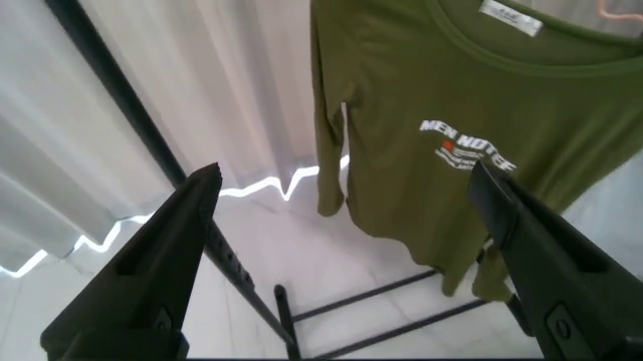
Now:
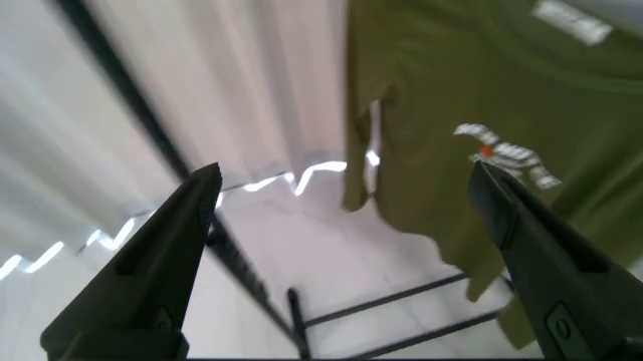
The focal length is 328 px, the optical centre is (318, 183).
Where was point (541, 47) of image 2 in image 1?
[487, 43]
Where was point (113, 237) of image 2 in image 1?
[100, 240]
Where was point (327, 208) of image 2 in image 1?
[313, 207]
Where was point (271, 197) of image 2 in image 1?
[259, 197]
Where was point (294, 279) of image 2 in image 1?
[281, 277]
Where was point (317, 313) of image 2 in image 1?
[304, 308]
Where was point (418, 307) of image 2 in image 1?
[402, 300]
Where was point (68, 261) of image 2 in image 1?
[55, 265]
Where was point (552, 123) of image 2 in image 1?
[503, 112]
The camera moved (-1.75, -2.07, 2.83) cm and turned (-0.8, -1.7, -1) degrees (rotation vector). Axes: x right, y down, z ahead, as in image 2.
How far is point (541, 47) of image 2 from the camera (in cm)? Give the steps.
In image 1: (487, 43)
Lens distortion: small
With the camera's turn undone = (487, 43) rotated by (0.8, 1.7, 1) degrees = (503, 38)
Disparity in x = 503 - 541 = -38 px
Pixels from centre = 503 - 318 = 185 px
Depth = (focal length * move right - pixels from centre * move ahead) / disparity = (328 * (-1.75) - 185 * 2.83) / (-38) = (-574 - 523.55) / (-38) = -1097.55 / (-38) = 28.9 cm
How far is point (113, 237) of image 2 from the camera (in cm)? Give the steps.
In image 1: (100, 240)
Lens distortion: small
With the camera's turn undone = (100, 240) rotated by (0.8, 1.7, 1) degrees = (113, 231)
Disparity in y = 231 - 237 = -6 px, too small to triangulate
Depth by eye: about 131.8 cm
